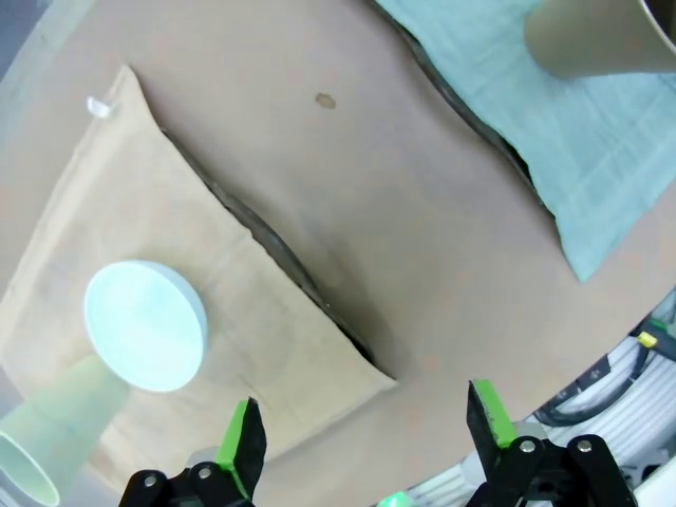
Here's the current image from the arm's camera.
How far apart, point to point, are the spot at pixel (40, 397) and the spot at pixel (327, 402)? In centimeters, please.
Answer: 27.6 centimeters
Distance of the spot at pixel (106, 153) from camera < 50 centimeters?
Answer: Yes
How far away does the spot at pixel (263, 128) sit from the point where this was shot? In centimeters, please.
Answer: 27.3 centimeters
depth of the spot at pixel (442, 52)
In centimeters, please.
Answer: 24.1 centimeters
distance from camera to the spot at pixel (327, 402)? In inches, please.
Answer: 13.6 inches
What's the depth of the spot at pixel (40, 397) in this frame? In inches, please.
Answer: 10.1 inches
